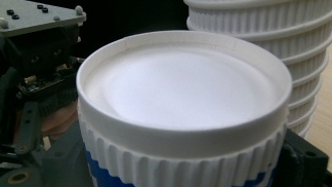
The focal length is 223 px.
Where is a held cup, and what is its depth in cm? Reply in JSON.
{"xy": [184, 146], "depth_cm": 5.0}
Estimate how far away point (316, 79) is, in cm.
12.6
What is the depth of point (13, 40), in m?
0.16
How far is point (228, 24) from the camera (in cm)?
11.1
